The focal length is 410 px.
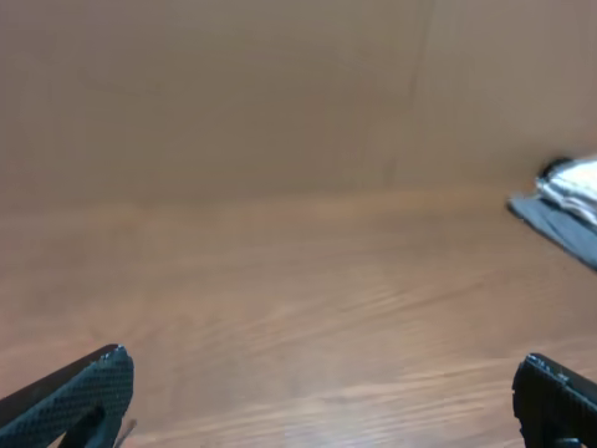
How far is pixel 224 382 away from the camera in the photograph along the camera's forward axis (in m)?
0.395

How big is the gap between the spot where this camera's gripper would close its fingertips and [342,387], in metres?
0.330

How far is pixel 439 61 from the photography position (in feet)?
2.033

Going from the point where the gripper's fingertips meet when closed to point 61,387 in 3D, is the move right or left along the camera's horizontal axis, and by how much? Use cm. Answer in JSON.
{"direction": "left", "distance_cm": 4.8}

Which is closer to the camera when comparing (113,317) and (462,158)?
(113,317)

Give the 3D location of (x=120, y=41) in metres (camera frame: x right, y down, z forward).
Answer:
(-0.216, -0.222, 0.505)

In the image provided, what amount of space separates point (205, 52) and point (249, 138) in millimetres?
136

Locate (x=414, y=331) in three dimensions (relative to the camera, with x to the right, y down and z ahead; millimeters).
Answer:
(136, 125, 461)

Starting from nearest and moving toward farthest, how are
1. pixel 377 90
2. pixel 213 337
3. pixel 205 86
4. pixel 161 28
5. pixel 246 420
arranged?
pixel 246 420 → pixel 213 337 → pixel 161 28 → pixel 205 86 → pixel 377 90

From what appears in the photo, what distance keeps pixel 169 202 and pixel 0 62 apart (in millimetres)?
266

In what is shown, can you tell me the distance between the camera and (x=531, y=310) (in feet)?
1.636

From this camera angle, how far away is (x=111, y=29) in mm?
495

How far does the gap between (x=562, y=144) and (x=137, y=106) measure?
2.604 feet

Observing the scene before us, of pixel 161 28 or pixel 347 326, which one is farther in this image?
pixel 161 28

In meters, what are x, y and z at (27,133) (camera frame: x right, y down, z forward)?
(-0.349, -0.117, 0.545)

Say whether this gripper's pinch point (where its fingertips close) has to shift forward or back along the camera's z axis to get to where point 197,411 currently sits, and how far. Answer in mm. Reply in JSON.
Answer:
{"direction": "forward", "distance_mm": 275}

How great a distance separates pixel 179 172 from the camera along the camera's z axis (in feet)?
2.063

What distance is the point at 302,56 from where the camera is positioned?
56.6cm

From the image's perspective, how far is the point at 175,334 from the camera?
17.39 inches

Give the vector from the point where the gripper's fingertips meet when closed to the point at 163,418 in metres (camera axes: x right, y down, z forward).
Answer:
(-0.124, 0.138, 0.267)

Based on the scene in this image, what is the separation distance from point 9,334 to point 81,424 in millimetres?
435

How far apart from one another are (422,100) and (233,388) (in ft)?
1.708

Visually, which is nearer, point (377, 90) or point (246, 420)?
point (246, 420)

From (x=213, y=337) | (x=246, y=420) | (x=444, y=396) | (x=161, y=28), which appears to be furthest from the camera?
(x=161, y=28)

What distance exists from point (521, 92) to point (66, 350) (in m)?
0.776

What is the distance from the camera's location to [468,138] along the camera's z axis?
2.367ft

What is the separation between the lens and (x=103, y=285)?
1.626 feet
